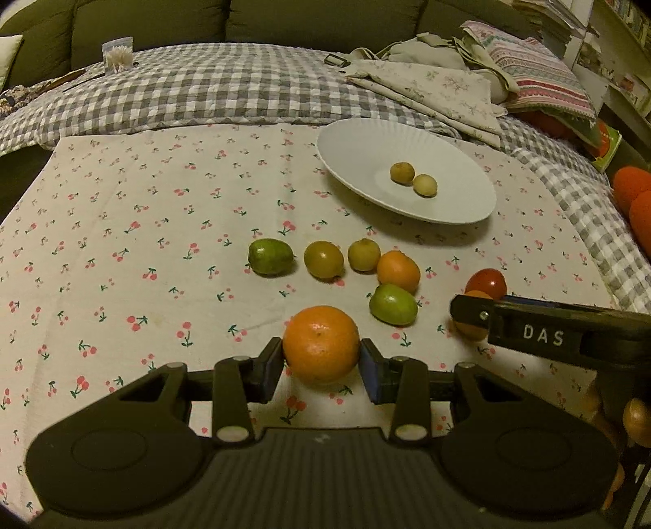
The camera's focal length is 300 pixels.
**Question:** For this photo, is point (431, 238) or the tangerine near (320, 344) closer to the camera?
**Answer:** The tangerine near (320, 344)

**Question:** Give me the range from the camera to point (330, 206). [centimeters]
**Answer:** 29.8 centimeters

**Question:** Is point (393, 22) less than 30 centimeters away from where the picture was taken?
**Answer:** No

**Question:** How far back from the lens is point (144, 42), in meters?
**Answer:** 0.607 meters

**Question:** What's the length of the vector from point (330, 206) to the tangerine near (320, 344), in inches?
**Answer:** 7.5 inches

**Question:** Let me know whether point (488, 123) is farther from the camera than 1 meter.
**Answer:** No

